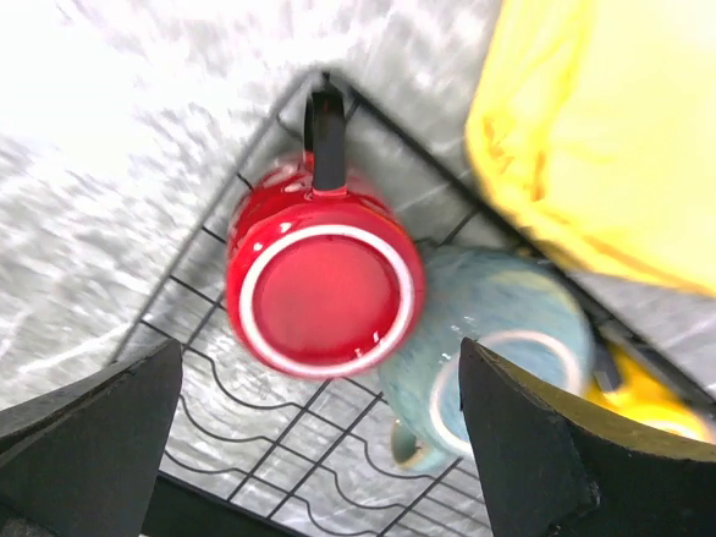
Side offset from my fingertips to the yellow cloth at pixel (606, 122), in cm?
Around 14.7cm to the right.
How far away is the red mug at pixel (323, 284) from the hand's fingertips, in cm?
My estimate: 4.6cm.
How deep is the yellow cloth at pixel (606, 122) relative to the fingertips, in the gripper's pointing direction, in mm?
That'd be 147mm.
